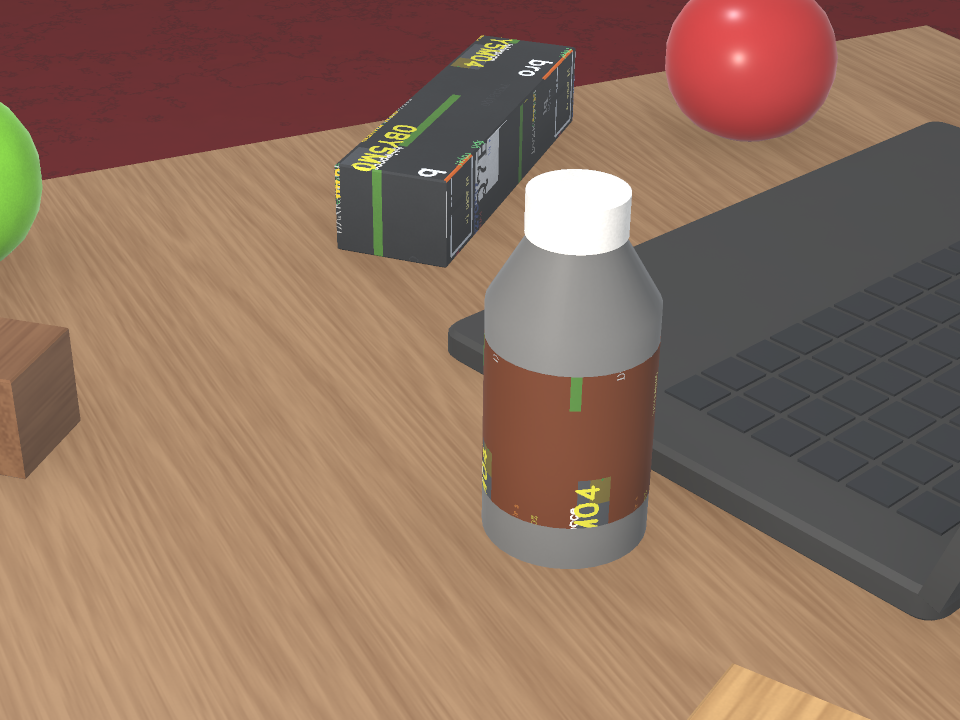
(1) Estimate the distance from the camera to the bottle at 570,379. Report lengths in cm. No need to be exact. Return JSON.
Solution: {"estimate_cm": 46}
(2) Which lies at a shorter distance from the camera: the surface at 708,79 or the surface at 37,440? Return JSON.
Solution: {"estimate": "surface at 37,440"}
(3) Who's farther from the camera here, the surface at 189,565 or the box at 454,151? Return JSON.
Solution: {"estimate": "box at 454,151"}
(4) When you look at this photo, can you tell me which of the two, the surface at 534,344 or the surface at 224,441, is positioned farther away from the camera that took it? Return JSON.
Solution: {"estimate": "surface at 224,441"}
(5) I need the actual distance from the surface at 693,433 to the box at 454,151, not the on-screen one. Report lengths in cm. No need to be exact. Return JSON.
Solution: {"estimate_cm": 19}
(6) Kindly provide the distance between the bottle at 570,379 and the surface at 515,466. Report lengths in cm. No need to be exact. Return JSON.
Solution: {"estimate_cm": 4}
